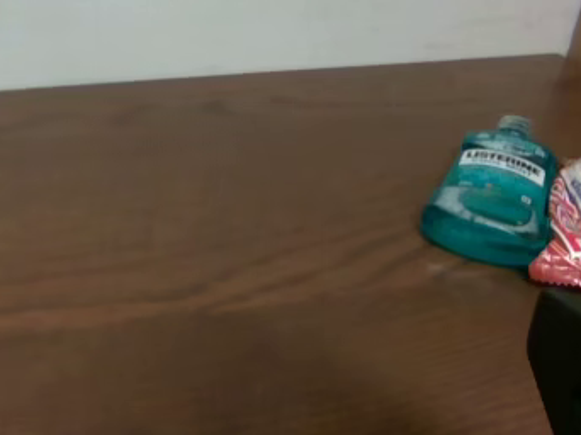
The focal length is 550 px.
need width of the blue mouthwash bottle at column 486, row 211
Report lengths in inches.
approximately 2.7 in
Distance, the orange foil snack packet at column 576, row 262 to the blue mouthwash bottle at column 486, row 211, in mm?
approximately 58 mm
